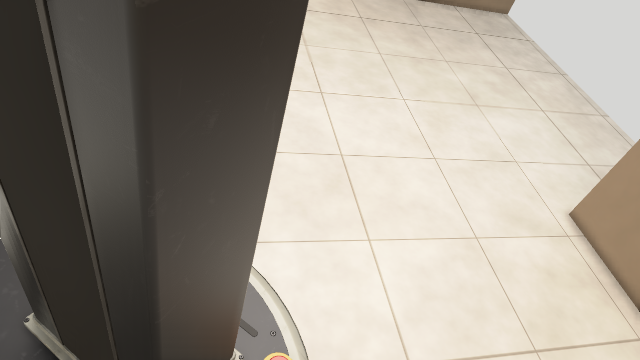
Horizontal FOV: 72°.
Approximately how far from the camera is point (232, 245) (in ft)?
1.168

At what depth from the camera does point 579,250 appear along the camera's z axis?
1.289 metres

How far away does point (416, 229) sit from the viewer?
120.0 centimetres

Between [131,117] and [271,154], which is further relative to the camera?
[271,154]

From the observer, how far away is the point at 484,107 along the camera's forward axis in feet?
5.748

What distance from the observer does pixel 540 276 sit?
3.878 ft

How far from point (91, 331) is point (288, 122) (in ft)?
3.399

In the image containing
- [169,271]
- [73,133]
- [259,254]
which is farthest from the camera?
[259,254]

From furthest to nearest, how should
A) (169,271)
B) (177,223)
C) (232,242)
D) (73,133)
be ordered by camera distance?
(232,242), (169,271), (177,223), (73,133)

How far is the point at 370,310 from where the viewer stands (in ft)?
3.254

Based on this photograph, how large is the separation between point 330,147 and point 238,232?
102.4 centimetres

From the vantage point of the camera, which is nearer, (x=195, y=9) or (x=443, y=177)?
(x=195, y=9)

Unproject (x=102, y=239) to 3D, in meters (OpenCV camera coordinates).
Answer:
(-0.139, 0.038, 0.285)

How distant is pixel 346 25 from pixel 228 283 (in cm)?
178.4

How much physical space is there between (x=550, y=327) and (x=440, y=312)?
0.283 m

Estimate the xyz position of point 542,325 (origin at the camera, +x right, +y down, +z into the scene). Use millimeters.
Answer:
(535, 350, 1071)

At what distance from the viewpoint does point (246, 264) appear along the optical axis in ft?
1.355

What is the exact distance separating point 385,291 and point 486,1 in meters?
2.077

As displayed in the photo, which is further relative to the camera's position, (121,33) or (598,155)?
(598,155)

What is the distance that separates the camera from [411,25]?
215.3 centimetres

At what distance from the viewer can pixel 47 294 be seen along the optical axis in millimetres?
449

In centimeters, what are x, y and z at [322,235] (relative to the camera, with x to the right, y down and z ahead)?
(0.6, 13.9, 111.1)

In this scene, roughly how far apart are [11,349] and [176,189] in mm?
464
